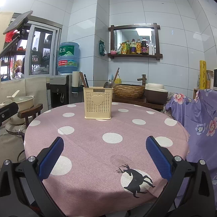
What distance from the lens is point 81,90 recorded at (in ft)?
3.638

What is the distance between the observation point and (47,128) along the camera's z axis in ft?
1.218

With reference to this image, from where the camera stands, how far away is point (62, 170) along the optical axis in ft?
0.610

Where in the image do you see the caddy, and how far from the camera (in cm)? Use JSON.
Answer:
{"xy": [98, 103], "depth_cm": 48.6}

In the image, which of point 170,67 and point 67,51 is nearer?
point 67,51

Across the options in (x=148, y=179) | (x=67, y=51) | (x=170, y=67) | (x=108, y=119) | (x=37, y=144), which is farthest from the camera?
(x=170, y=67)

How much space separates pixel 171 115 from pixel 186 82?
0.667 metres

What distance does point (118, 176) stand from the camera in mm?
184

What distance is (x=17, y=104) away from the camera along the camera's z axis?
113 millimetres

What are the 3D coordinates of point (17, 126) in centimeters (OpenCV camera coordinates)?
(-64.7, 13.3, 51.1)

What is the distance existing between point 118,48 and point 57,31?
0.927 meters

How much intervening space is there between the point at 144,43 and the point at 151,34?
0.249m

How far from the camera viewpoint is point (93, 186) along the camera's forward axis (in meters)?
0.158

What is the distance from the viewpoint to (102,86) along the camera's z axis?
1390mm

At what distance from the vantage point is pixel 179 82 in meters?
1.096

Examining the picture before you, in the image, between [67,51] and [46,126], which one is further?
[67,51]

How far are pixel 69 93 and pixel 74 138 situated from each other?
83.7 centimetres

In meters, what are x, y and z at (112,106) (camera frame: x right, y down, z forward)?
(0.026, -0.014, 0.754)
